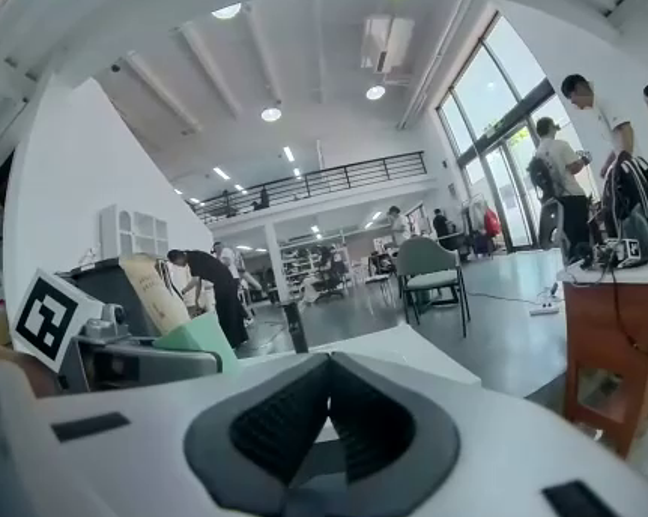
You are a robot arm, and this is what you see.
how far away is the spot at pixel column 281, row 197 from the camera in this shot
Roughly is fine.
It's 6.7 meters away.
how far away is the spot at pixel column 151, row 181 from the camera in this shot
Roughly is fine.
It's 2.8 meters away.
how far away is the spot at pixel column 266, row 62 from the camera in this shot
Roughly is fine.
It's 4.3 meters away.
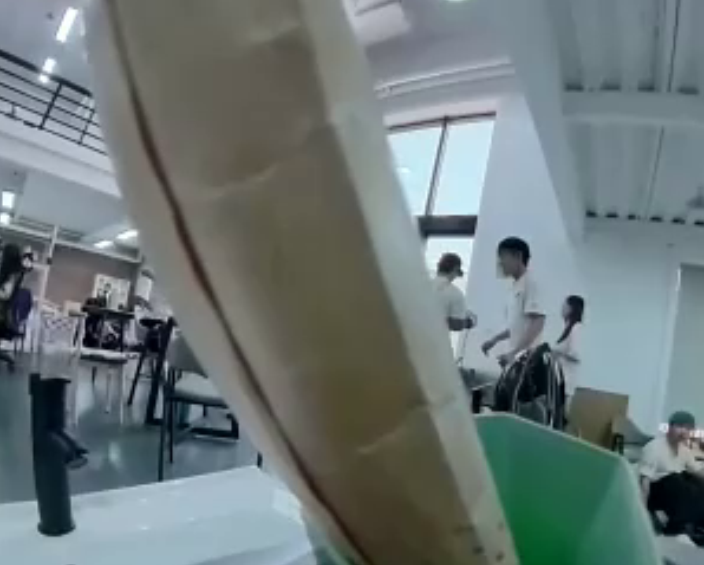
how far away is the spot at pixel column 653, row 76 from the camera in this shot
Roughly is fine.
It's 1.6 meters away.
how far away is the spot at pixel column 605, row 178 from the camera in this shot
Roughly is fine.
It's 2.7 meters away.
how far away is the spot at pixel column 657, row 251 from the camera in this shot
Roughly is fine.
It's 2.9 meters away.
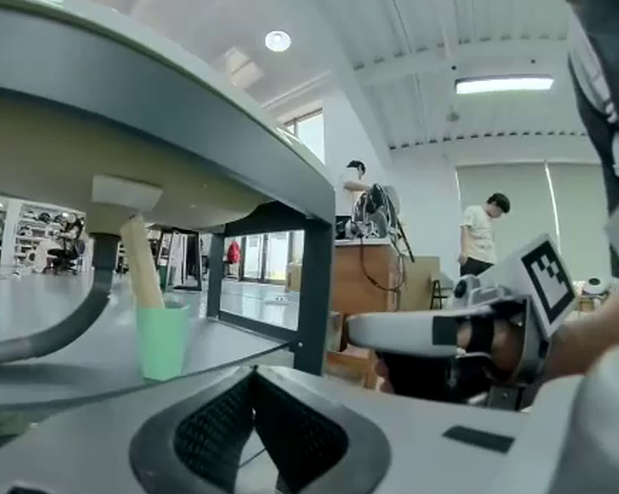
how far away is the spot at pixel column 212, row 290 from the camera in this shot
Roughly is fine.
It's 0.6 meters away.
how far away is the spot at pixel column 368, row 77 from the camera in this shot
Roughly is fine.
It's 2.1 meters away.
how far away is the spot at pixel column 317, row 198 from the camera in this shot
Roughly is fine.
It's 0.4 meters away.
